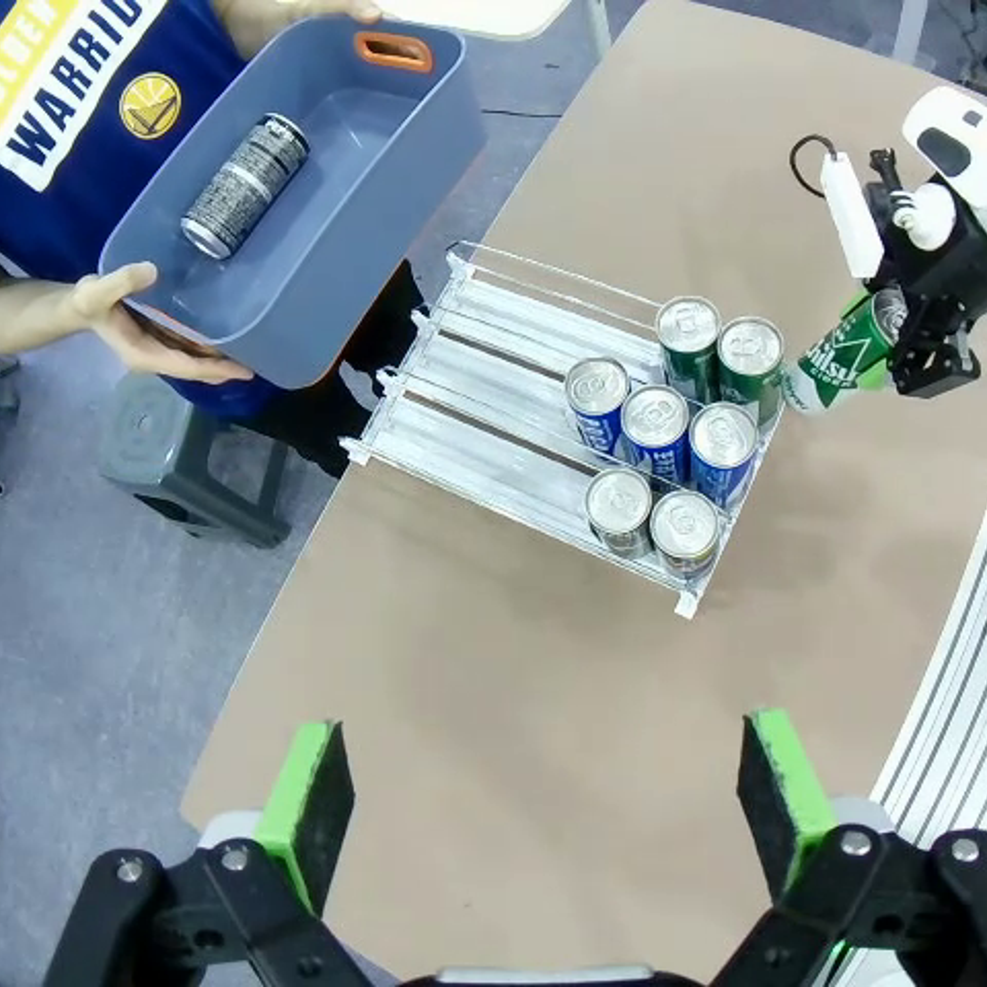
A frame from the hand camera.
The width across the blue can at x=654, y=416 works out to 45 mm.
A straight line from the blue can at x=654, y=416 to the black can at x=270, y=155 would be 389 mm long.
